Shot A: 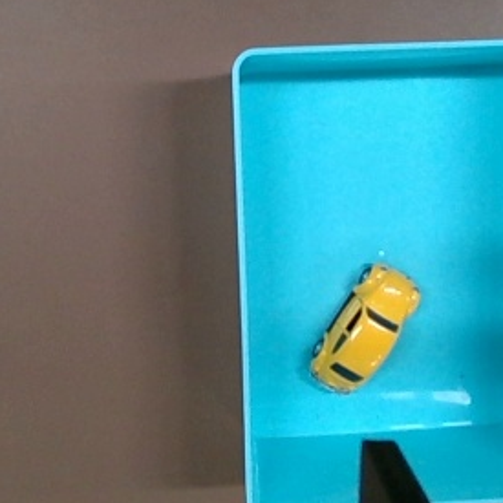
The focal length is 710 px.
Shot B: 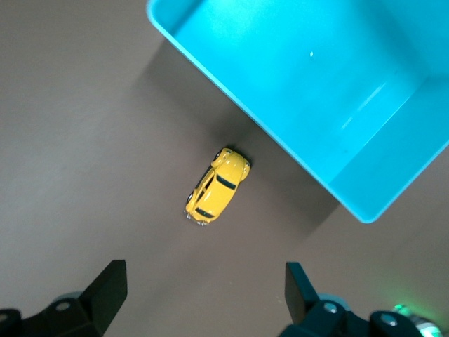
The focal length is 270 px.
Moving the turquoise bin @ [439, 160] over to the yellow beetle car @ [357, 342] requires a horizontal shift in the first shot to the left.
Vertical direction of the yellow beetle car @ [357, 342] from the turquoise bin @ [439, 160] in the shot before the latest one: down
